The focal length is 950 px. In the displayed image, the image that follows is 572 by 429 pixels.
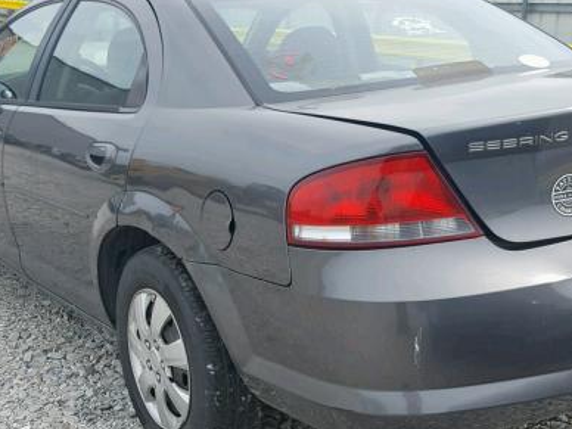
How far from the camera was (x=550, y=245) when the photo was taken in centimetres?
235

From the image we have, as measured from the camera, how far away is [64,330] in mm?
4422

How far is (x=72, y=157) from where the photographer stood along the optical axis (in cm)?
344

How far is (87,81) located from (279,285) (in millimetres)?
1507

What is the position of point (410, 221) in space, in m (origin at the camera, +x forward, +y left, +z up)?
(2.31, -0.30, -0.02)

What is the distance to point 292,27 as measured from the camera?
3257 mm

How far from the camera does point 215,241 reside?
2.66 m

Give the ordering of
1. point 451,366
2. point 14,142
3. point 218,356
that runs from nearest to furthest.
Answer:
point 451,366 → point 218,356 → point 14,142

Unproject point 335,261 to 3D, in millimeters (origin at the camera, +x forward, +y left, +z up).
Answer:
(2330, -121, -116)

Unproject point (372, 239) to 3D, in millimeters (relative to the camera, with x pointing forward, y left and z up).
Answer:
(2315, -210, -61)

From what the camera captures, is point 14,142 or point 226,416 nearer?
point 226,416

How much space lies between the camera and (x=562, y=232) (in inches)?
93.1

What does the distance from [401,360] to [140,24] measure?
163 cm

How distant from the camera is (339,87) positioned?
294cm

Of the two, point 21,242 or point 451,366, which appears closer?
point 451,366

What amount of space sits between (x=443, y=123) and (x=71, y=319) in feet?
8.85

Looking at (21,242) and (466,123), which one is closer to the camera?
(466,123)

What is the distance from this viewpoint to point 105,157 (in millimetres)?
3228

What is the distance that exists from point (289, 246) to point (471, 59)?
119cm

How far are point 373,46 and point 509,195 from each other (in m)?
1.14

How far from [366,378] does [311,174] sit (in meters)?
0.52

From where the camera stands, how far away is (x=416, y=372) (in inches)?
89.9

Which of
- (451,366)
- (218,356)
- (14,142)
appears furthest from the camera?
(14,142)
